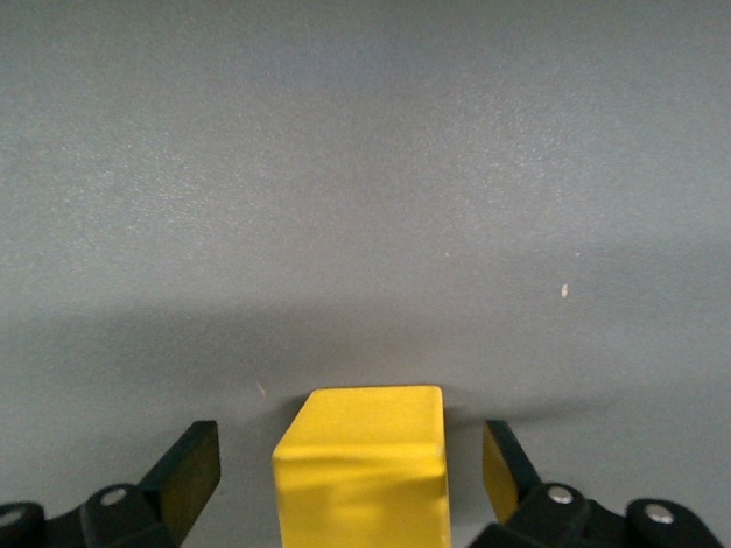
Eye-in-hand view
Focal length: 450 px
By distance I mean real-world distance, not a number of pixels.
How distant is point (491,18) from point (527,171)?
0.056 meters.
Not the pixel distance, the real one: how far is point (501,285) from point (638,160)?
0.068 meters.
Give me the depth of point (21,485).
0.175 meters.
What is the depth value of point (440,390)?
0.167 meters.
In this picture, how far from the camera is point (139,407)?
0.172 meters.
